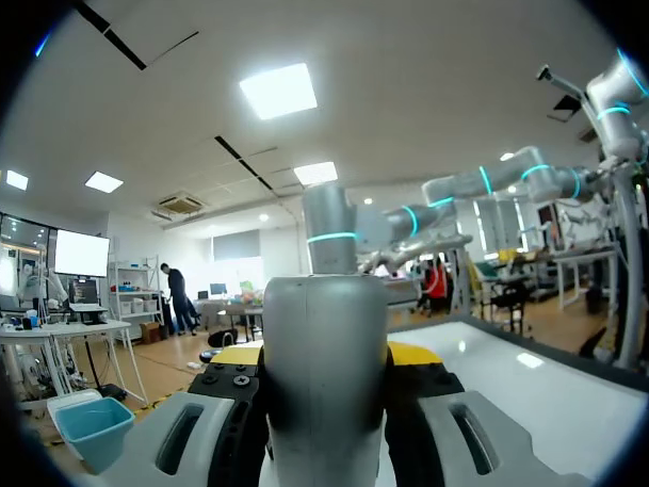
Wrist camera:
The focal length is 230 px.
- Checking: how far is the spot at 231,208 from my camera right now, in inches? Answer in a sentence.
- In camera coordinates, the spot at 231,208 has a depth of 170.2 in.
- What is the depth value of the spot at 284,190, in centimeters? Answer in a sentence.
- The z-distance from the camera to the spot at 284,190 is 399.3 cm.
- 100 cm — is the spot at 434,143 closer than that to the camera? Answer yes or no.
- no
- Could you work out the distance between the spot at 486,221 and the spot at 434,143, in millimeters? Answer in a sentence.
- The 3D distance between the spot at 486,221 and the spot at 434,143 comes to 2409 mm.
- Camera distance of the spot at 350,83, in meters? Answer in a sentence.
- The distance between the lens and the spot at 350,83 is 1.719 m.
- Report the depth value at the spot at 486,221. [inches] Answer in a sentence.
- In this image, the depth of the spot at 486,221 is roughly 154.2 in.
